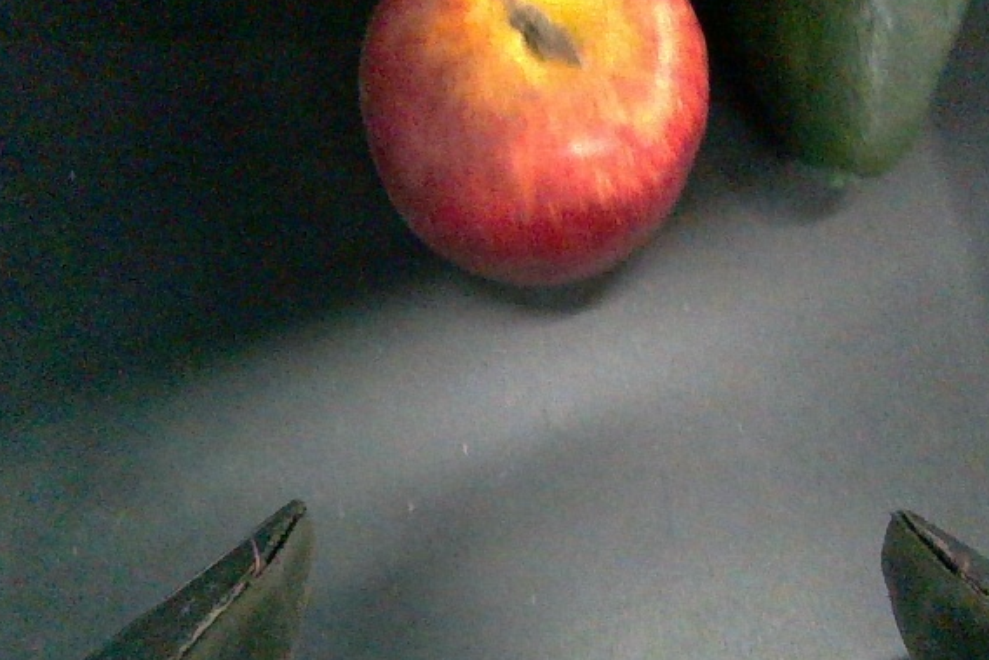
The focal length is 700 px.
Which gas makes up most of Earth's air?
Nitrogen.
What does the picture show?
A red and yellow apple and part of a green vegetable rest on a dark gray surface, with two gripper fingers at the bottom.
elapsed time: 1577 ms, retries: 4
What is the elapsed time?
1577 ms
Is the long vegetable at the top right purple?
No, it's green.
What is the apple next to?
A green vegetable.
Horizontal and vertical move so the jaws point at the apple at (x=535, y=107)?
0.009 m left, then 0.049 m up
